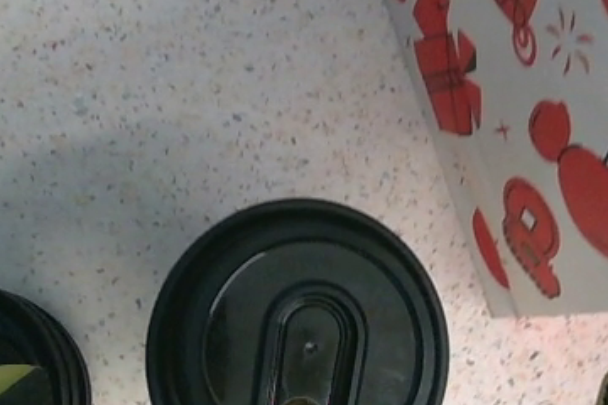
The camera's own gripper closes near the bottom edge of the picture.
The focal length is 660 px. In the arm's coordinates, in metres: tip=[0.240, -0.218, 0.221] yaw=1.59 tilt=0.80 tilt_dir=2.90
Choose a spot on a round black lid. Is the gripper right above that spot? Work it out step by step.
Round black lid: at (298, 351)
Spot straight below the gripper: (237, 382)
Gap right in the image ~ 0.016 m
Gap up in the image ~ 0.008 m
Image right, in the arm's axes = (cos(yaw), sin(yaw)) = (cos(1.59), sin(1.59)) = (-0.019, 1.000)
Image up, in the arm's axes = (-sin(yaw), cos(yaw)) = (-1.000, -0.019)
Move = gap right * image right + gap up * image up = 0.016 * (-0.019, 1.000) + 0.008 * (-1.000, -0.019) = (-0.008, 0.016) m
Goal = tip + move = (0.240, -0.218) + (-0.008, 0.016) = (0.232, -0.202) m
Length of the move = sqrt((-0.008)**2 + 0.016**2) = 0.018 m
Lined up (within 0.02 m)? 0.018 < 0.02, so yes
